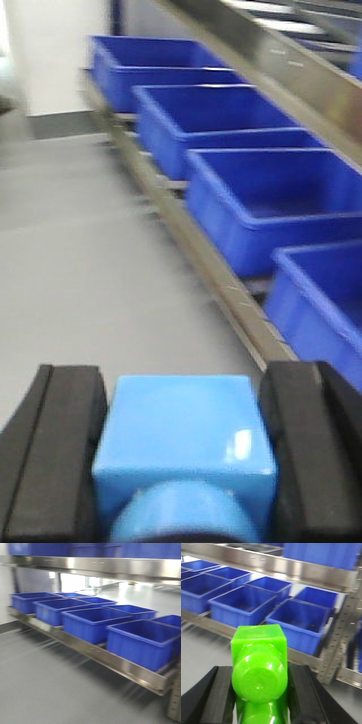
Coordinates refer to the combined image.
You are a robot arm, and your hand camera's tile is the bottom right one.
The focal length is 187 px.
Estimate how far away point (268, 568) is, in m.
0.956
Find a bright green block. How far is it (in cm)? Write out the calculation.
Position in the image: (259, 656)
Endpoints: (231, 675), (287, 673)
Size in the image = √((287 − 231)² + (675 − 673)²) = 56 px
Actual size ≈ 3.0 cm
Depth = focal length × actual size / size in the image = 187 × 3.0 / 56 = 10.0 cm
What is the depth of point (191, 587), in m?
1.681
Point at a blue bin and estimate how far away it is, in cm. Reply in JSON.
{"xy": [243, 603], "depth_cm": 170.2}
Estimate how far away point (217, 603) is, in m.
1.277
